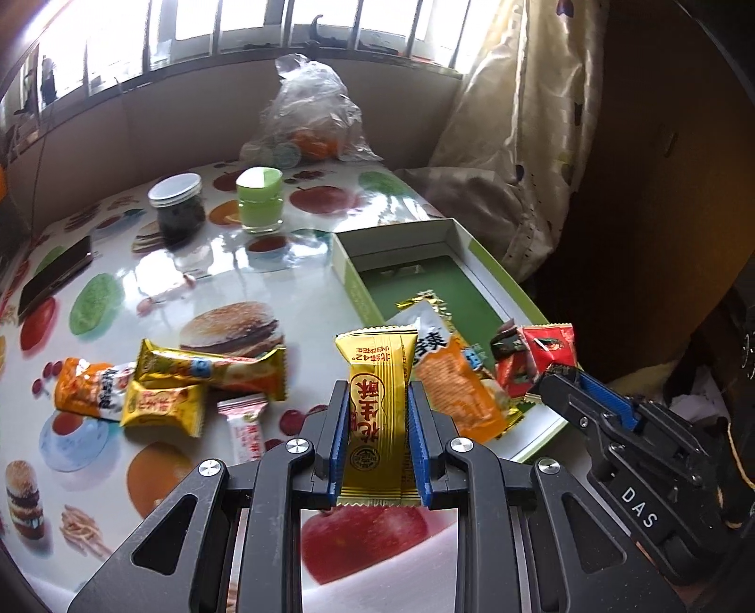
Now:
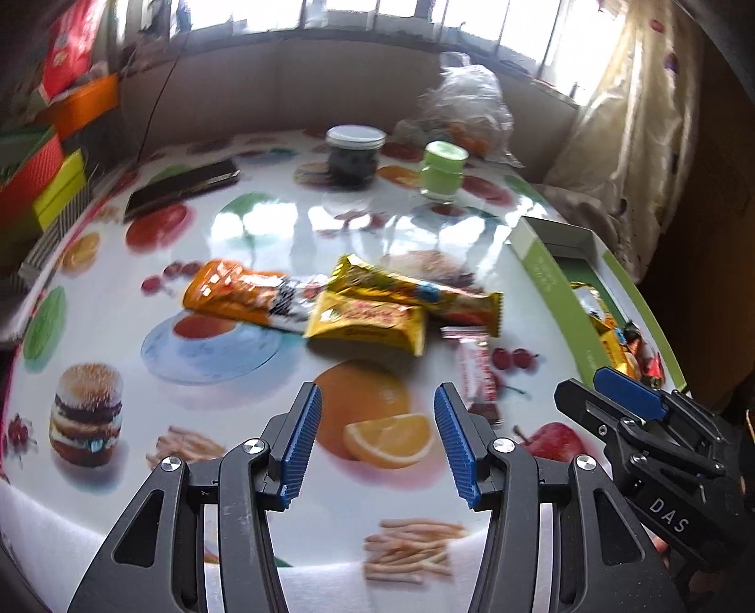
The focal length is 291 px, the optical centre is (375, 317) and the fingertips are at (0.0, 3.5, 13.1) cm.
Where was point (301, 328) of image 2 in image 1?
[119, 417]
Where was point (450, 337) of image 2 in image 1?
[223, 412]
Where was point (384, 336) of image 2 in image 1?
[165, 421]
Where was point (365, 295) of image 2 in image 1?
[157, 379]
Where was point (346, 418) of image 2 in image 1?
[153, 494]
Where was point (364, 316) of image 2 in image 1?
[148, 405]
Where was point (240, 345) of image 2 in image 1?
[87, 437]
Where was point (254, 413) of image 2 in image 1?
[102, 491]
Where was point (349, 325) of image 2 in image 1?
[138, 415]
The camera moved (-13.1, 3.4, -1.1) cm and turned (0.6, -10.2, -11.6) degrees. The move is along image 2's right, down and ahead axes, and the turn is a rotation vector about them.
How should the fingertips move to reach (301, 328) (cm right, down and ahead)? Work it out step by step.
In image 1: (119, 417)
Lens distortion: too large to triangulate
Depth ~ 19.3 cm
Right of the camera = (x - centre x) * depth / focal length = (301 - 375) * 19.3 / 291 = -4.9 cm
Down from the camera = (y - centre y) * depth / focal length = (328 - 317) * 19.3 / 291 = 0.7 cm
Offset = (right, down, depth) - fingertips = (-4.9, 0.7, 19.3) - (0.0, 3.5, 13.1) = (-4.9, -2.8, 6.2) cm
Between the fingers? no
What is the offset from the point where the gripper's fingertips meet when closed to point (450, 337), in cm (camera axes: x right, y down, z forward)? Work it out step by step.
In image 1: (223, 412)
Lens distortion: too large to triangulate
Depth ~ 19.3 cm
Right of the camera = (x - centre x) * depth / focal length = (450 - 375) * 19.3 / 291 = 5.0 cm
Down from the camera = (y - centre y) * depth / focal length = (337 - 317) * 19.3 / 291 = 1.3 cm
Offset = (right, down, depth) - fingertips = (5.0, 1.3, 19.3) - (0.0, 3.5, 13.1) = (5.0, -2.2, 6.2) cm
Between the fingers? no
